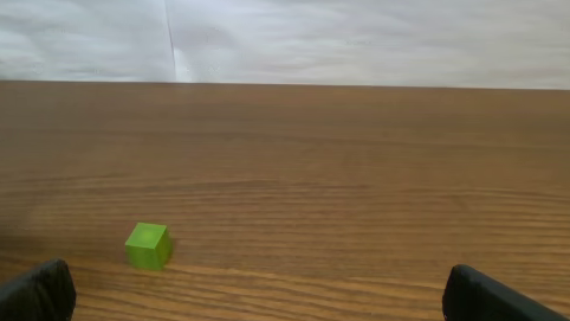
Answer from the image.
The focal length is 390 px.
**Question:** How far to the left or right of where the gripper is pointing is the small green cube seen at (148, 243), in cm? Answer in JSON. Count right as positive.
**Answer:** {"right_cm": -9.1}

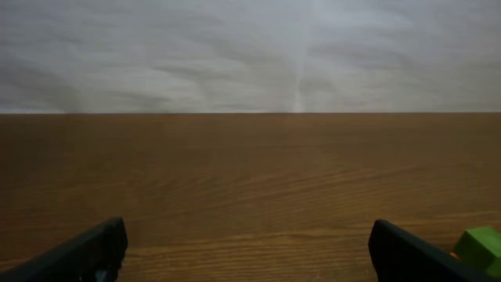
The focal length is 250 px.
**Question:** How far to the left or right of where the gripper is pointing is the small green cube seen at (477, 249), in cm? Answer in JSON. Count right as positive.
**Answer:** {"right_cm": 20.8}

